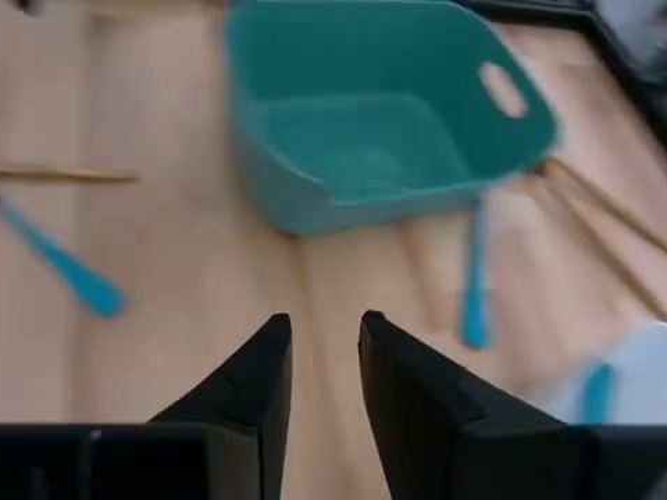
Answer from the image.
Any idea how far point (391,178) is from point (81,259), in centimetres?

21.9 centimetres

Less than 48 centimetres from the camera: is that where point (81,259) is? True or false?

true

How far away does point (370,254) sit from the point where this was shot, in centimetres?

30.6 centimetres

I want to know how far point (520,250) is from the camera. (in centimetres)

35.0 centimetres

camera to point (391,178) distance pls
(in centimetres)

34.3 centimetres

Work out how far point (223,207) is from the camera's viewpoint. (in centimetres)

29.0 centimetres

Check whether the distance from the camera to point (321,339) exceeds 10 centimetres. True or false?

true

